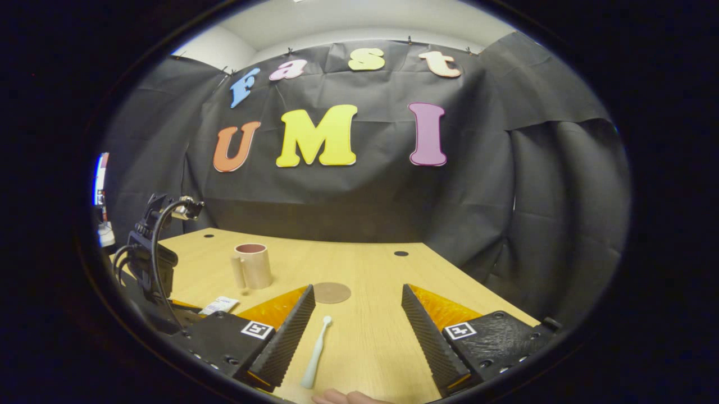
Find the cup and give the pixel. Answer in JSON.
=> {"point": [252, 266]}
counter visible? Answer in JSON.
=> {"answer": true}
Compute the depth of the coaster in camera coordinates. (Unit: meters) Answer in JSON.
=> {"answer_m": 0.330}
